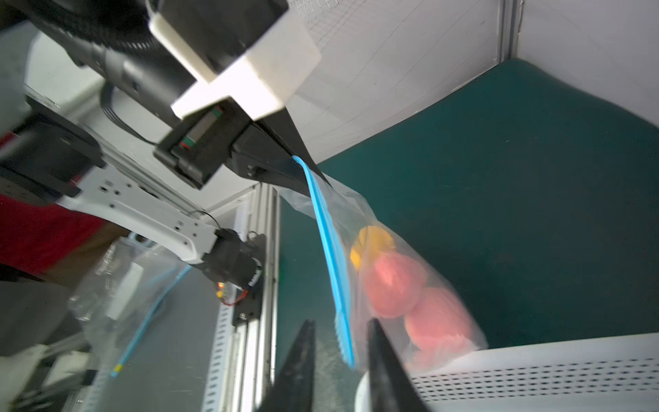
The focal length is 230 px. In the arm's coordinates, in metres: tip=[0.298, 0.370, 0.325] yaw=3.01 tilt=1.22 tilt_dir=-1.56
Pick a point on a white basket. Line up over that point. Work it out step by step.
White basket: at (600, 374)
Where the gripper would land: (335, 334)
Offset right in the picture: about 0.170 m
Offset up in the picture: about 0.008 m, ignoring height (the point only appears below the landing spot because of the viewpoint)
Picture right, in the arm's axes = (cos(yaw), sin(yaw)) = (cos(3.01), sin(3.01)) = (-0.991, 0.131)
Picture up, in the arm's axes = (-sin(yaw), cos(yaw)) = (-0.131, -0.991)
Move = offset right * picture right + offset up * picture up = 0.170 * (-0.991, 0.131) + 0.008 * (-0.131, -0.991) = (-0.170, 0.014) m
New position = tip + move = (0.298, 0.370) + (-0.170, 0.014) = (0.128, 0.384) m
Length of the move = sqrt((-0.170)^2 + 0.014^2) = 0.171 m
Lined up before moving (within 0.02 m)? 0.171 >= 0.02, so no
